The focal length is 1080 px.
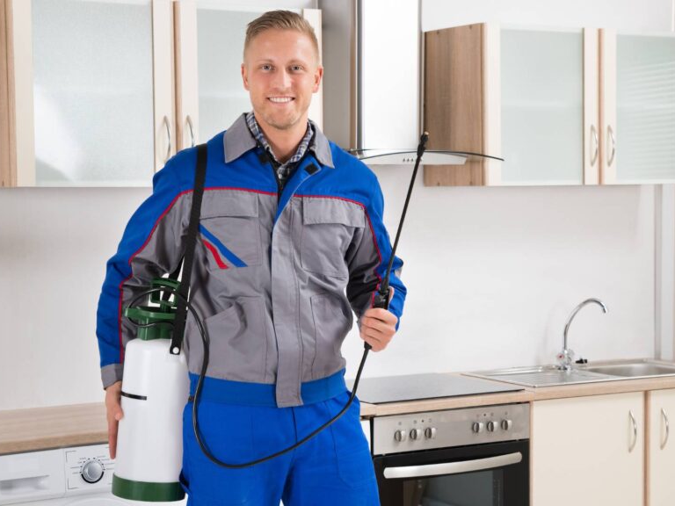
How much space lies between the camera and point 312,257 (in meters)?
2.32

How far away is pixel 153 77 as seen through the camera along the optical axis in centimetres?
327

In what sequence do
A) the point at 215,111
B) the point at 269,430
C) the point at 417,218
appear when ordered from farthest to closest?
the point at 417,218, the point at 215,111, the point at 269,430

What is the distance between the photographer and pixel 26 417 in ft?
11.0

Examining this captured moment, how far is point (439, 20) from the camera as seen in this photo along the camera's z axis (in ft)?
13.2

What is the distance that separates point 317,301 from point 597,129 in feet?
6.47

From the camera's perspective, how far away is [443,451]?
136 inches

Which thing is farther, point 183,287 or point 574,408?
point 574,408

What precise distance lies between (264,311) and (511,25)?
6.37ft

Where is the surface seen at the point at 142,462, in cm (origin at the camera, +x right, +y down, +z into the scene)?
(-40, 43, 224)

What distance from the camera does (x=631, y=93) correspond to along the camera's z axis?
13.1 feet

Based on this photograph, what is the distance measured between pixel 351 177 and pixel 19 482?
1330 mm

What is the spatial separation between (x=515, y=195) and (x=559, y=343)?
63 cm

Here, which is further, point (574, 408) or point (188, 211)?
point (574, 408)

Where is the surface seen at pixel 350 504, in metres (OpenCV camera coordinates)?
(0.03, 0.52, 2.24)

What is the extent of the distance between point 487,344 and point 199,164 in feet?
7.08

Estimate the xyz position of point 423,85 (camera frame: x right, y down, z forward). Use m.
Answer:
(0.30, -0.60, 3.82)

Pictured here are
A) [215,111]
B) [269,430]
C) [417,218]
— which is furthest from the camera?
[417,218]

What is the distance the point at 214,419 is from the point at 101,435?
96 cm

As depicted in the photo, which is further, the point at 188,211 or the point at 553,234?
the point at 553,234

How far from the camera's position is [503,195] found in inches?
165

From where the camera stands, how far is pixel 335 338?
2.34 m

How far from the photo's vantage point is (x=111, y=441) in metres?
2.32
